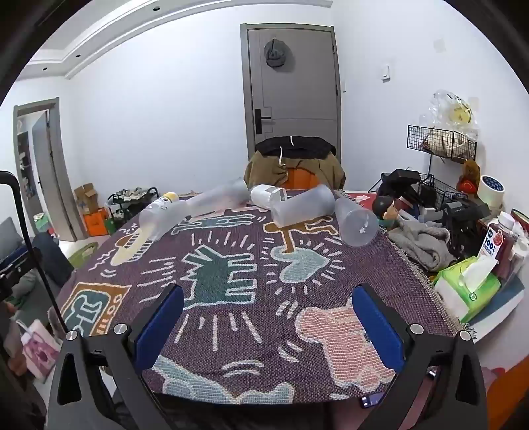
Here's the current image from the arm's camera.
**Question:** Give me the width of the frosted plastic cup at pixel (313, 203), please. I need it in millimetres.
**Answer:** 67 millimeters

**Question:** The length of the frosted tumbler at pixel (228, 196) is what (millimetres)?
**Answer:** 188 millimeters

**Question:** Not the pixel distance, the real one: how far is the frosted tumbler at pixel (228, 196) from the plastic bottle at pixel (166, 211) (millimetres)?
**Answer:** 198 millimeters

